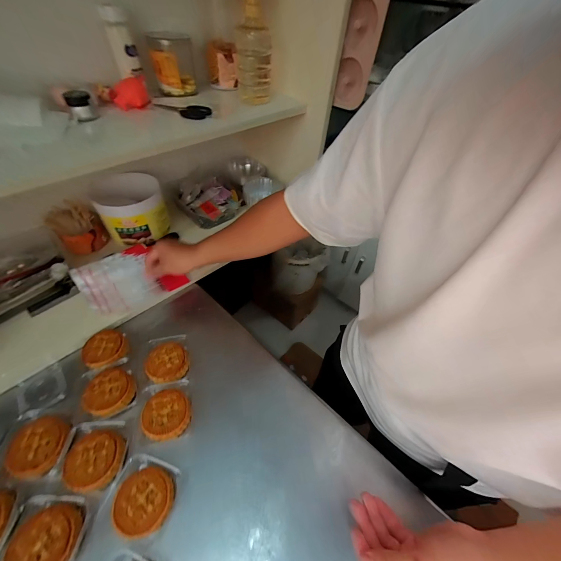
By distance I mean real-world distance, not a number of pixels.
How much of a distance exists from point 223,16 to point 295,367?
1.266 m

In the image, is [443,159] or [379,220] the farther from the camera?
[379,220]

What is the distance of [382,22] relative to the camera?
1.481ft

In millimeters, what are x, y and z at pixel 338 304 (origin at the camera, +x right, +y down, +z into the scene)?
(366, 153, 1618)

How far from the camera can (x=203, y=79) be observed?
57.8cm

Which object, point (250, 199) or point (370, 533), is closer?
point (370, 533)

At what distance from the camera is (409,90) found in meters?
0.186

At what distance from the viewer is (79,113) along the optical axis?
0.415 m

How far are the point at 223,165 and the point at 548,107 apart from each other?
79.4cm

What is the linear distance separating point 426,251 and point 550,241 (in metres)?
0.080

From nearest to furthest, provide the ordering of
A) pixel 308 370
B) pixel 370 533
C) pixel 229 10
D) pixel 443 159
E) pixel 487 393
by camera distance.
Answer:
pixel 443 159 < pixel 487 393 < pixel 370 533 < pixel 229 10 < pixel 308 370

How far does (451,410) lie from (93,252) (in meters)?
0.713

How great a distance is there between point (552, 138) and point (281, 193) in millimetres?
299

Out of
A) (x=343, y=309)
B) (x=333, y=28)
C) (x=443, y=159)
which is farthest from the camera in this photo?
(x=343, y=309)

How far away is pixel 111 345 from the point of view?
17.36 inches

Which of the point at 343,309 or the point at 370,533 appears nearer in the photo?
the point at 370,533

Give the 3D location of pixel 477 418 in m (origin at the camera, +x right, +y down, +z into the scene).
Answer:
(0.175, 0.122, 0.226)

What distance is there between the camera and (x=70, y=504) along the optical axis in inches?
12.37

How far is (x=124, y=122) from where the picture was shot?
1.479 feet

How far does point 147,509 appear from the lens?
0.314 metres

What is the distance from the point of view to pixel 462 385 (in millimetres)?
229

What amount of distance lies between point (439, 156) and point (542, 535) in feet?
1.091

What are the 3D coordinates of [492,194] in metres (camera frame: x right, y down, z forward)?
(0.138, -0.056, 0.166)
